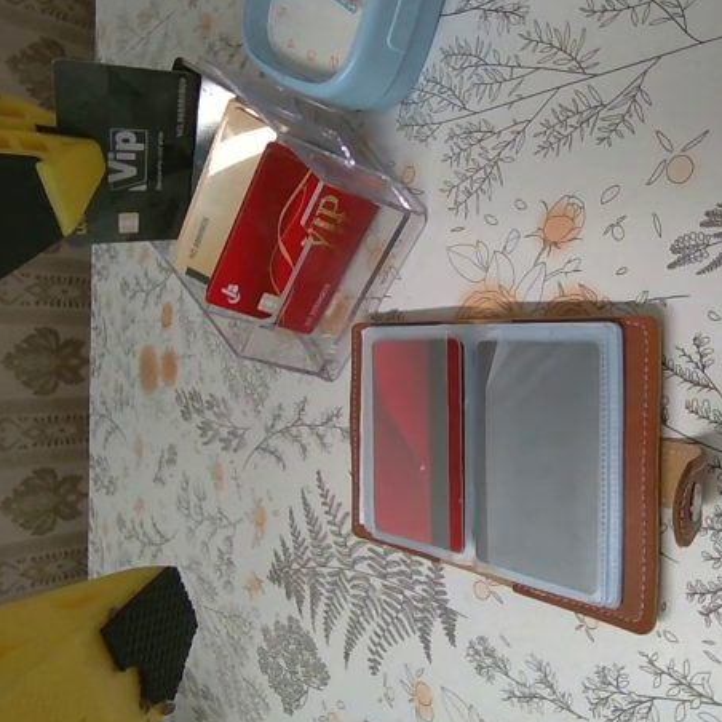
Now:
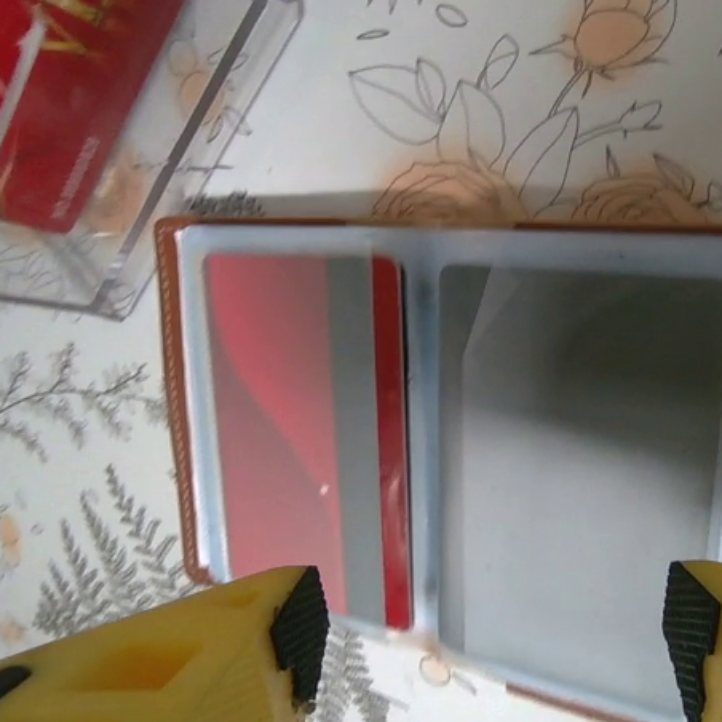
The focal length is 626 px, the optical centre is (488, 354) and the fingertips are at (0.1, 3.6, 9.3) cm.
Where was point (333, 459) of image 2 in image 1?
[427, 450]
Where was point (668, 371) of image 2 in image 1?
[576, 391]
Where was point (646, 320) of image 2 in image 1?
[564, 365]
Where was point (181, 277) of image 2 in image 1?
[362, 354]
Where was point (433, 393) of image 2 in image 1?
[475, 411]
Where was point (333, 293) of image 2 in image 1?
[430, 359]
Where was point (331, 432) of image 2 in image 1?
[427, 435]
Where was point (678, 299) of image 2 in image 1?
[577, 354]
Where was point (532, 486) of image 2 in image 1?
[518, 458]
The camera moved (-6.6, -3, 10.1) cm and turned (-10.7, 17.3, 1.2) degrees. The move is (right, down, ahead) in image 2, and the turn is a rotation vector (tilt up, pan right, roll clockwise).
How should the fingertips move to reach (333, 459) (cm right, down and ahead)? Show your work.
Match in image 1: (427, 450)
Lens distortion: small
Without the rotation = (427, 450) rotated by (10.7, -17.3, -1.2) degrees = (226, 338)
Disparity in y = 338 - 459 = -121 px
Pixels from centre = 338 - 354 = -16 px
Depth = (focal length * move down - pixels from centre * move ahead) / disparity = (626 * (-3) - (-16) * 10.1) / (-121) = (-1878 - (-161.6)) / (-121) = -1716.4 / (-121) = 14.2 cm
Right of the camera = (x - centre x) * depth / focal length = (333 - 488) * 14.2 / 626 = -3.5 cm
Down from the camera = (y - centre y) * depth / focal length = (459 - 354) * 14.2 / 626 = 2.4 cm
Offset = (right, down, depth) - fingertips = (-3.5, 2.4, 14.2) - (0.1, 3.6, 9.3) = (-3.6, -1.2, 4.9) cm
If I closed now, would that point be between the fingertips? no
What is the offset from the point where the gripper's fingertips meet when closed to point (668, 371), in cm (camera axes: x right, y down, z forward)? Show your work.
Match in image 1: (576, 391)
Lens distortion: small
Without the rotation = (576, 391) rotated by (10.7, -17.3, -1.2) degrees = (384, 273)
Disparity in x = 384 - 668 = -284 px
Pixels from centre = 384 - 488 = -104 px
Depth = (focal length * move right - pixels from centre * move ahead) / disparity = (626 * (-6.6) - (-104) * 10.1) / (-284) = (-4131.6 - (-1050.4)) / (-284) = -3081.2 / (-284) = 10.8 cm
Right of the camera = (x - centre x) * depth / focal length = (668 - 488) * 10.8 / 626 = 3.1 cm
Down from the camera = (y - centre y) * depth / focal length = (371 - 354) * 10.8 / 626 = 0.3 cm
Offset = (right, down, depth) - fingertips = (3.1, 0.3, 10.8) - (0.1, 3.6, 9.3) = (3.0, -3.3, 1.5) cm
If I closed now, would that point be between the fingertips? no
